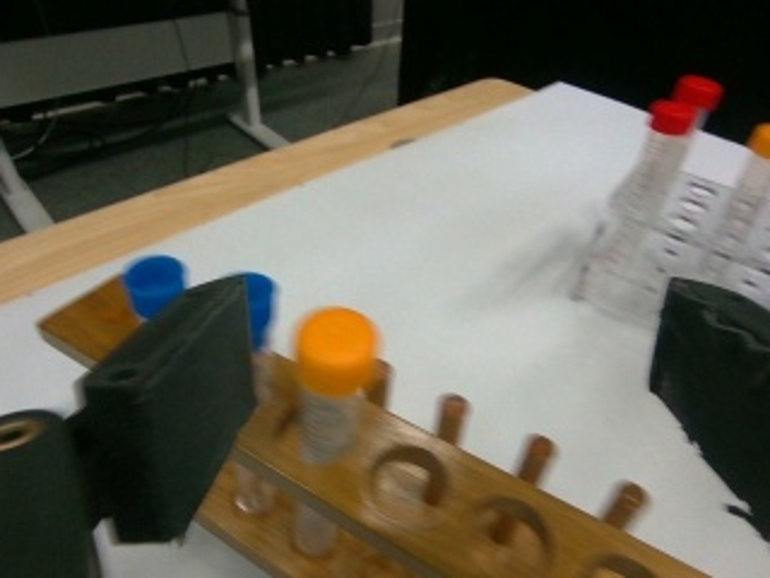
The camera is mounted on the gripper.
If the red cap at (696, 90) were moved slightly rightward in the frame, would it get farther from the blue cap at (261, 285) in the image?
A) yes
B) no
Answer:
A
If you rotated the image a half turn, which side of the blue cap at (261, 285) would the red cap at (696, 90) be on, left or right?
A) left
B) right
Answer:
A
